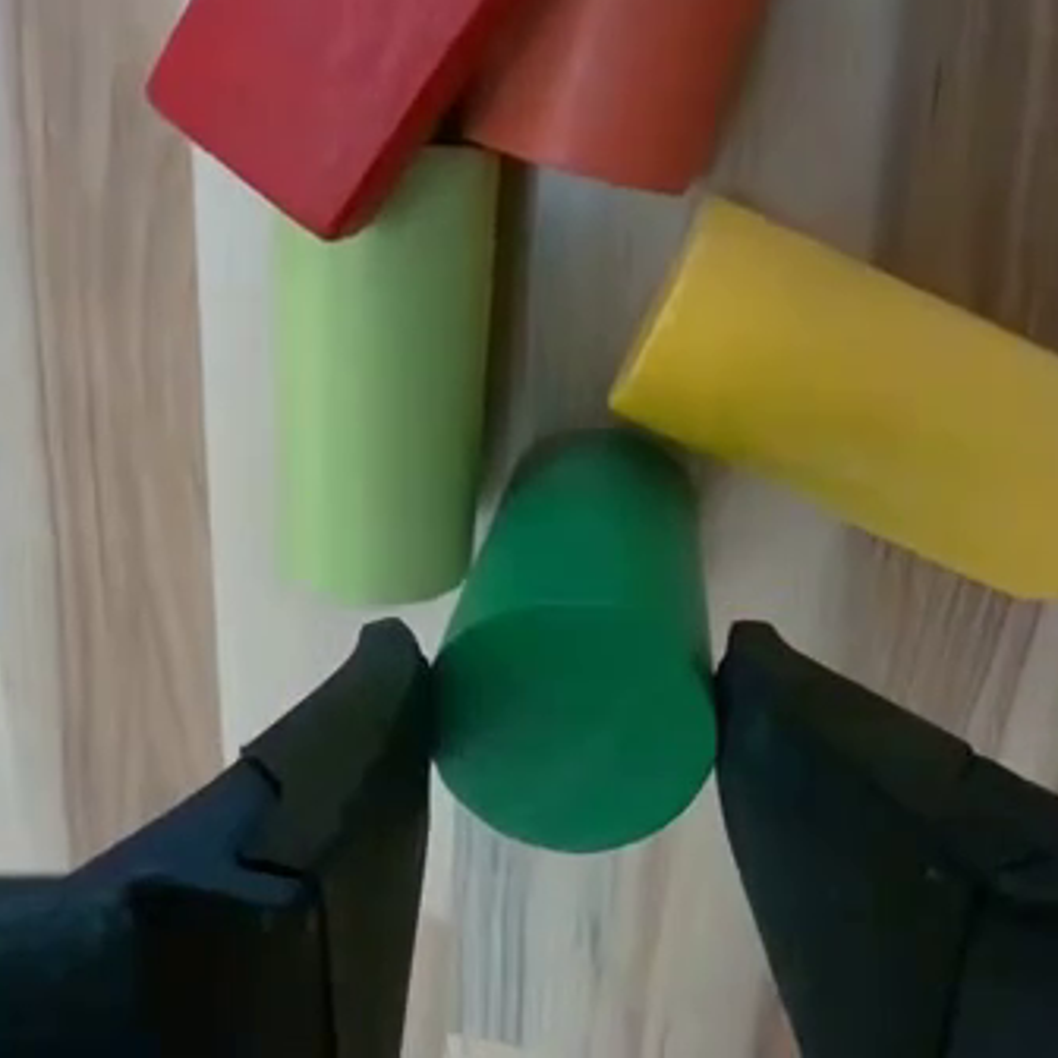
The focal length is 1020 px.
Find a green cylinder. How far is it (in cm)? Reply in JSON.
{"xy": [577, 681], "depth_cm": 9.9}
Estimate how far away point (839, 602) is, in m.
0.154
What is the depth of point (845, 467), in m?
0.120
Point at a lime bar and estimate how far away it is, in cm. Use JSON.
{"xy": [379, 366], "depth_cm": 12.6}
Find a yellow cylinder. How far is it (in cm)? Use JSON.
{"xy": [889, 398], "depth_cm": 11.6}
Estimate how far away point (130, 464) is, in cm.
16.6
